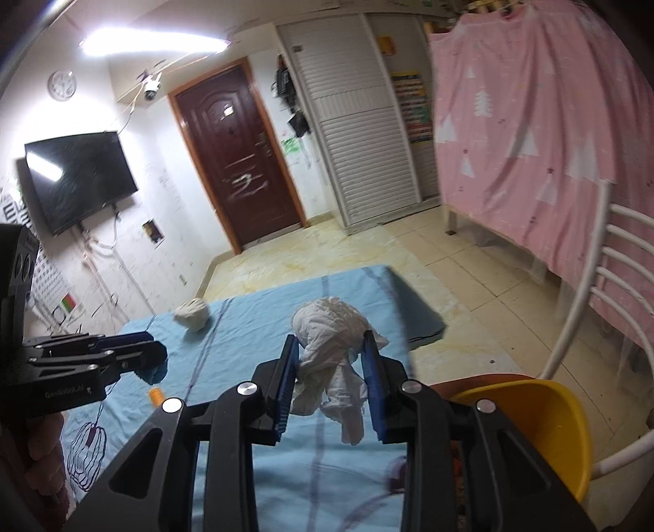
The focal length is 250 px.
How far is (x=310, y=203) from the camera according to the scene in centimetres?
264.6

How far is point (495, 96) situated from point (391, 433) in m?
1.50

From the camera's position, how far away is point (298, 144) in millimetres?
2275

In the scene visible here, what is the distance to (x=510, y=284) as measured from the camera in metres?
1.15

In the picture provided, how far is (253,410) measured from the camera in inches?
2.82

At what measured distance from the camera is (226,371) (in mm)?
257

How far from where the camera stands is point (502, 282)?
118.7cm

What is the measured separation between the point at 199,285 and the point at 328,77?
217.4 centimetres

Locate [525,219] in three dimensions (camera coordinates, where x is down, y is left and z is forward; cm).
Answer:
(-30.0, -98.4, 93.8)

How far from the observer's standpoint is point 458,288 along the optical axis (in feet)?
4.22

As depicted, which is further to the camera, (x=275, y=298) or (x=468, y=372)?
(x=468, y=372)

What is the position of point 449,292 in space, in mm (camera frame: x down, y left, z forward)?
(72, -674, 1288)

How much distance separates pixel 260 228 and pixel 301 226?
1.481ft

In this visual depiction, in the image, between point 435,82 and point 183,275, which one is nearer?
point 435,82

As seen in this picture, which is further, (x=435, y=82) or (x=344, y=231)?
(x=344, y=231)

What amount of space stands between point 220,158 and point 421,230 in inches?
82.41

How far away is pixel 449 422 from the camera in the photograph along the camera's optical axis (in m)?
0.06

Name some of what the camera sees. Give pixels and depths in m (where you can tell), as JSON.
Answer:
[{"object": "crumpled white tissue", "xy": [331, 351], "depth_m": 0.105}, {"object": "white chair", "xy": [582, 300]}, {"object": "small orange cylinder", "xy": [156, 396], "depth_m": 0.227}, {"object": "yellow bin", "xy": [543, 426]}]
